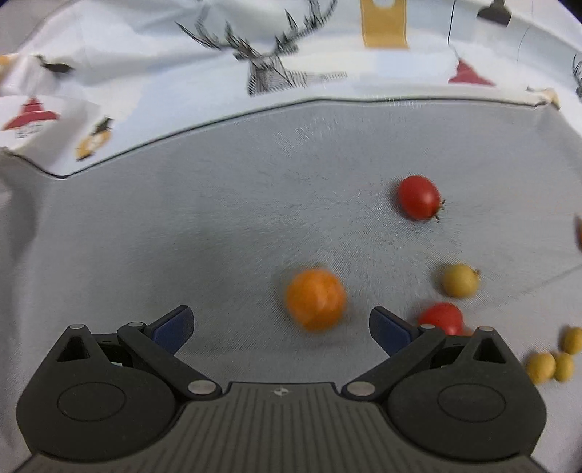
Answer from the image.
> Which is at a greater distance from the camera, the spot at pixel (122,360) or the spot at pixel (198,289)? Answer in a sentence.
The farther one is the spot at pixel (198,289).
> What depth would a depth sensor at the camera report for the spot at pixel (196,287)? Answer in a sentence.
It's about 18.6 cm away.
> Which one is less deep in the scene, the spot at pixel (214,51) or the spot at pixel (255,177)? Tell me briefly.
the spot at pixel (255,177)
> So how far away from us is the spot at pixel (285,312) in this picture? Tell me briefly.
Depth: 17.4 cm.
